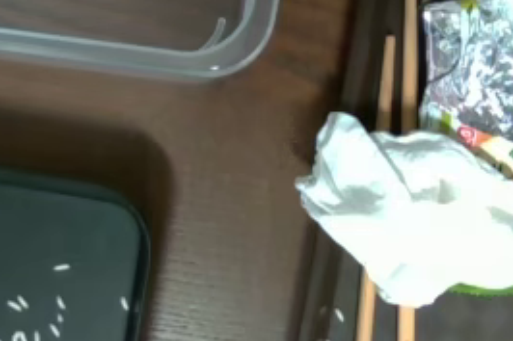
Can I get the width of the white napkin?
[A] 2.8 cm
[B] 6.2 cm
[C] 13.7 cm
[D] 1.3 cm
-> B
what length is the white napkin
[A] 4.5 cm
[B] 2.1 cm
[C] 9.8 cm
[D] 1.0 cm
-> C
